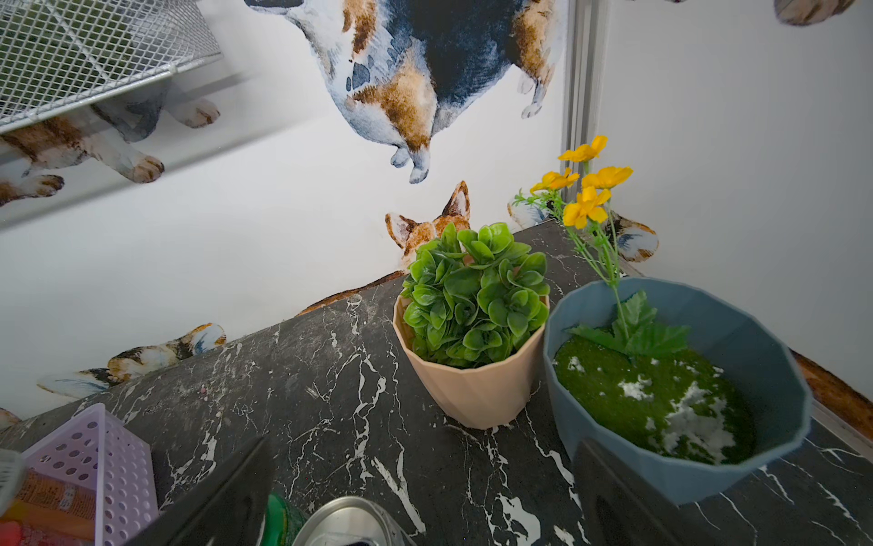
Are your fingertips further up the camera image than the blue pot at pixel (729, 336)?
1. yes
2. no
2

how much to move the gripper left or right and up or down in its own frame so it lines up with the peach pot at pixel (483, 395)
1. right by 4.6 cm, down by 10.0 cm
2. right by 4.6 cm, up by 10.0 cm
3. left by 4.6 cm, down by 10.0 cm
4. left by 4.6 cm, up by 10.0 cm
1

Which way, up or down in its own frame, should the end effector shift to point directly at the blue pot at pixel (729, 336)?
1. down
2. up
1

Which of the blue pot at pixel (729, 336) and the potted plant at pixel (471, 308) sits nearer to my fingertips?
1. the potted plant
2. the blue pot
1

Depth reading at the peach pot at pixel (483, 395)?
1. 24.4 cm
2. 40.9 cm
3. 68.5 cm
1

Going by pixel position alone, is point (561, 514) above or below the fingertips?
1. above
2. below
2

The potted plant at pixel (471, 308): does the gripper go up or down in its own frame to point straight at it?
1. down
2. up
1

